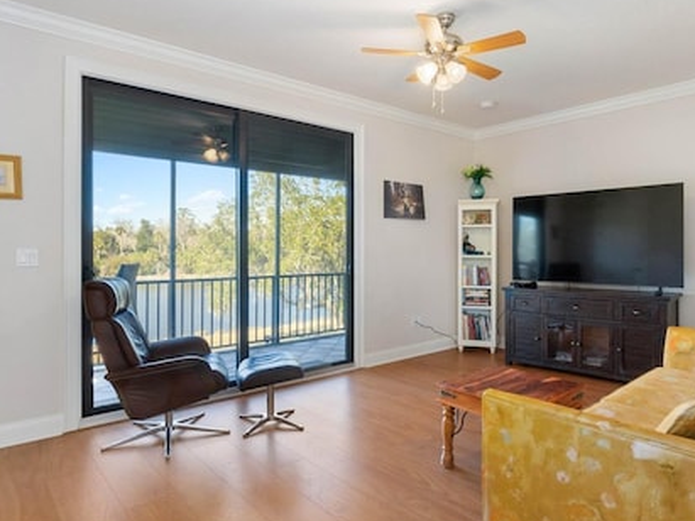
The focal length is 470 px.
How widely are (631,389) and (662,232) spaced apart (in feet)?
7.20

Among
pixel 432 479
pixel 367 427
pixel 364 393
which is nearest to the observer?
pixel 432 479

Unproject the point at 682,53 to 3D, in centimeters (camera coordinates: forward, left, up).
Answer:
(323, -243, 150)

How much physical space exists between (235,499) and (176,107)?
8.81ft

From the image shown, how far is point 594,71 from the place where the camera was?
142 inches

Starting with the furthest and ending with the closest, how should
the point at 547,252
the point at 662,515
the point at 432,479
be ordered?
1. the point at 547,252
2. the point at 432,479
3. the point at 662,515

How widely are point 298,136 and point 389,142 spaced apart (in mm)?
1004

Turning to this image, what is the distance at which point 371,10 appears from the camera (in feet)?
9.10

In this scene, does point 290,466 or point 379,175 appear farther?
point 379,175

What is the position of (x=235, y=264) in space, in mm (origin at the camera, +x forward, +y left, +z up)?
(3902, 895, -33)

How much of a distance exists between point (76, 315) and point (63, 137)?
1.11 m

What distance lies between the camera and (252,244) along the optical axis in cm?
404

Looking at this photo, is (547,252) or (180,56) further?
(547,252)

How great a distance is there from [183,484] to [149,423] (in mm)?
960

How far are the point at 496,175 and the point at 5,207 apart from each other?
14.8 ft

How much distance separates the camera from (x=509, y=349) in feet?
15.1

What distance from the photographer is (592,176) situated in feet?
14.8

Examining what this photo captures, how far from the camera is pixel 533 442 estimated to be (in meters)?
1.33

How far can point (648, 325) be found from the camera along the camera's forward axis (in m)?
3.73

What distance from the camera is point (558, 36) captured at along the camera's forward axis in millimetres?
3032

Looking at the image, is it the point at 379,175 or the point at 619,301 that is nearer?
the point at 619,301

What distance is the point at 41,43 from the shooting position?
2.95 m

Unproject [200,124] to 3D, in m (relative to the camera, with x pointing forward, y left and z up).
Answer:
(3.73, 1.13, 1.06)
